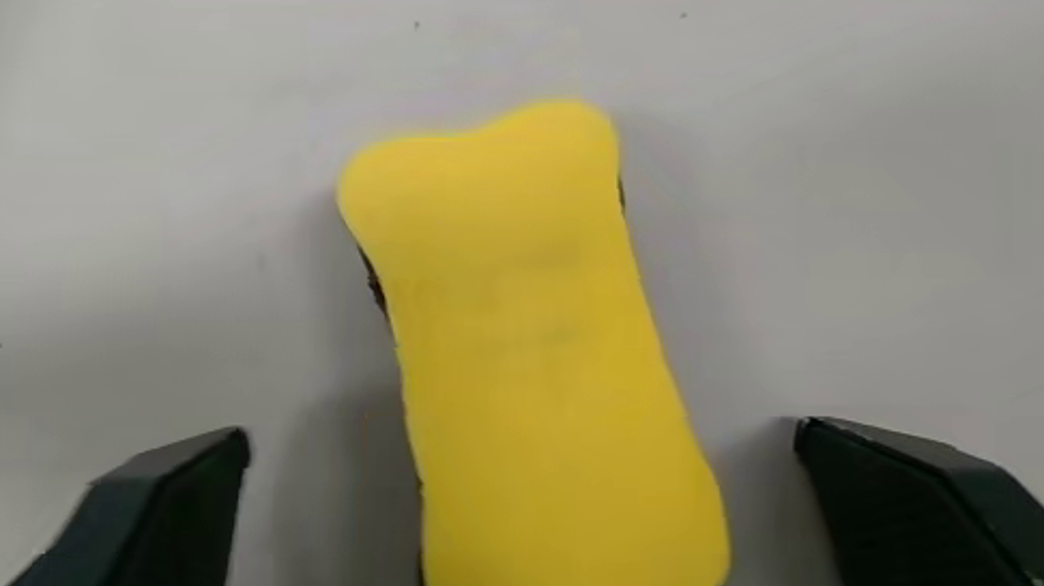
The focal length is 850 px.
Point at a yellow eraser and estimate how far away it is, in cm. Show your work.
Pixel: (544, 370)
Edge pixels: (405, 411), (665, 355)
Size in the image = sqrt((665 - 405)^2 + (411 - 355)^2) = 266 px
Real size: about 3.1 cm
Depth = focal length * real size / size in the image = 850 * 3.1 / 266 = 9.9 cm
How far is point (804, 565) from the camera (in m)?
0.098
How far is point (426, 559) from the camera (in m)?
0.092
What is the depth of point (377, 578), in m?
0.102
